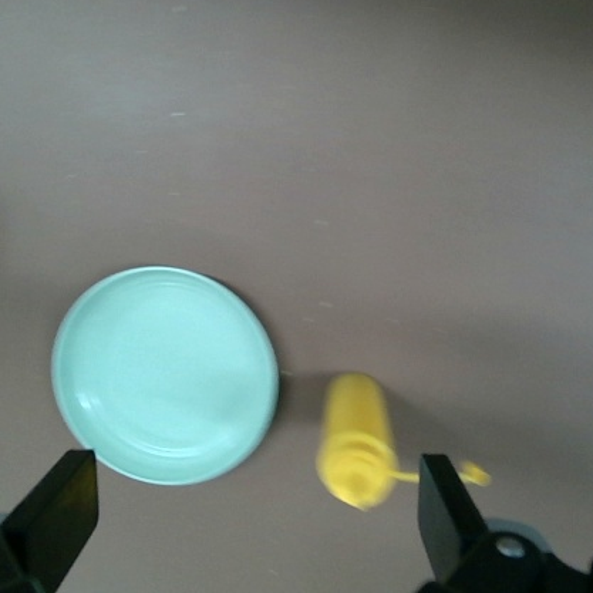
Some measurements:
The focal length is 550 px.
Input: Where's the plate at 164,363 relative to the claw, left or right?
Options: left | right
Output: left
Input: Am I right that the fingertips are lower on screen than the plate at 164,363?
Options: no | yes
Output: yes
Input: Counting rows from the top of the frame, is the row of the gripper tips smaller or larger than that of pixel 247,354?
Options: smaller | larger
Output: larger
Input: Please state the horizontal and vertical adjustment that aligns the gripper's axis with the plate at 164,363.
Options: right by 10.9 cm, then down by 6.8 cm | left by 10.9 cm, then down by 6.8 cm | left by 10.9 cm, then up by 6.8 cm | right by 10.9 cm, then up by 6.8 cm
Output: left by 10.9 cm, then down by 6.8 cm
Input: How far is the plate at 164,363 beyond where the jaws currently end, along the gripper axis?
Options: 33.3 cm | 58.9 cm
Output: 33.3 cm
